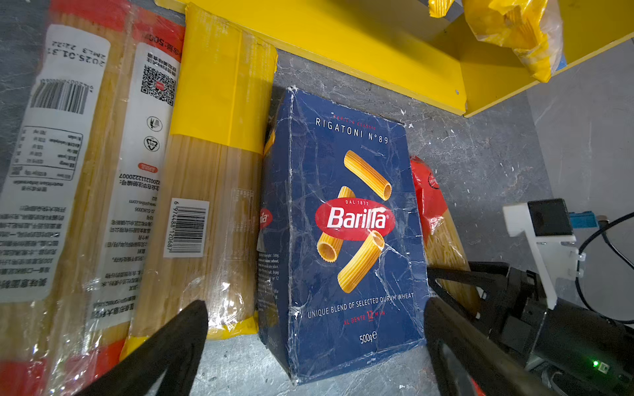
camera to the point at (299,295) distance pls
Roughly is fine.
The point at (299,295) sits about 0.15 m away.
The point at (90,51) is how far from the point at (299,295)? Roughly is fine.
Close to 0.21 m.
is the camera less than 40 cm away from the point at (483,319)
Yes
